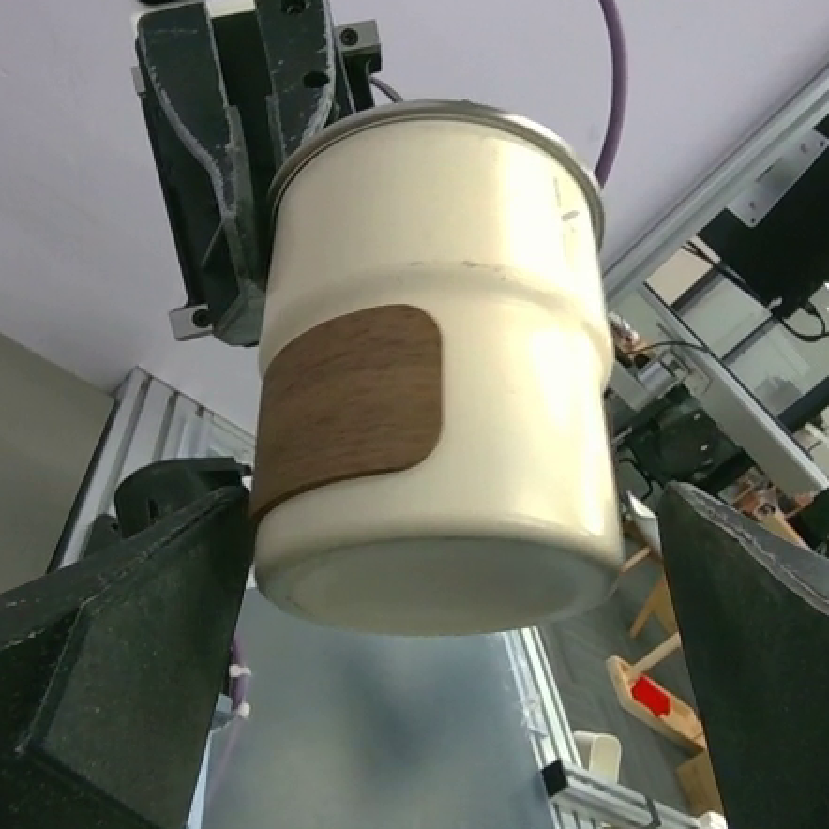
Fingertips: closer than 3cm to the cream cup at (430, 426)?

no

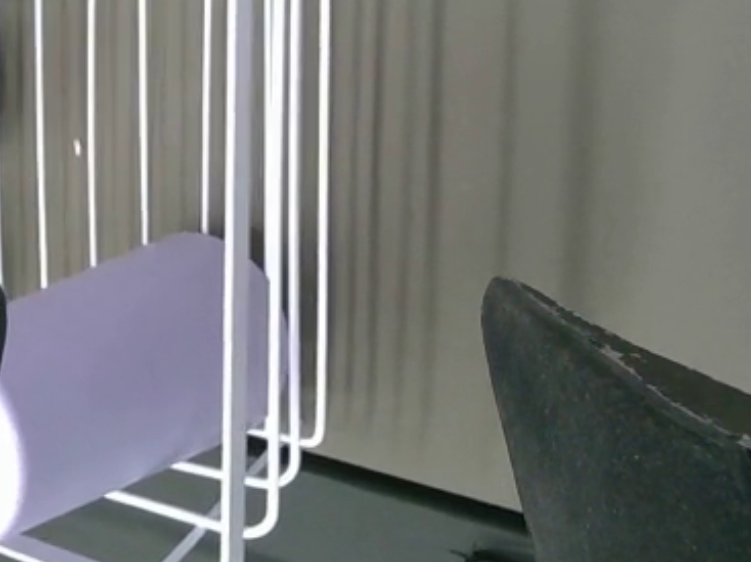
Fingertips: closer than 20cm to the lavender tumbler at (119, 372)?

yes

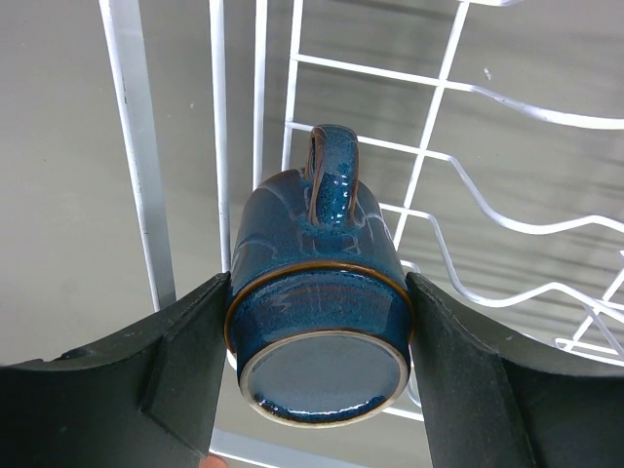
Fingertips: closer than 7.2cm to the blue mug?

yes

